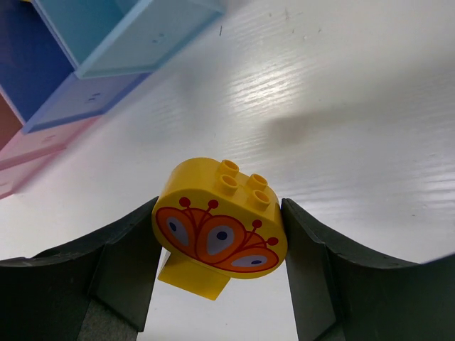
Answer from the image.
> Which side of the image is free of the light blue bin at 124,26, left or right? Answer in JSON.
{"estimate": "right"}
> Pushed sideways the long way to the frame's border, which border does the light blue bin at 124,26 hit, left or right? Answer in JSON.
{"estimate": "right"}
